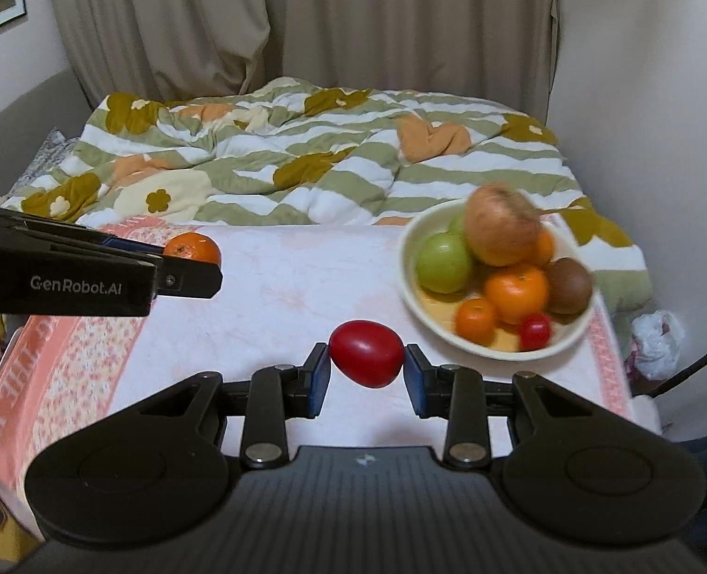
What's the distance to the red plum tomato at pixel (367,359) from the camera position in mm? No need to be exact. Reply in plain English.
Depth: 133 mm.
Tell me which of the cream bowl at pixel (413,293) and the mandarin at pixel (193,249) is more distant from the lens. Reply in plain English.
That would be the cream bowl.
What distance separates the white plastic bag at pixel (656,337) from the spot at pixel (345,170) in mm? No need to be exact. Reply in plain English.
approx 787 mm
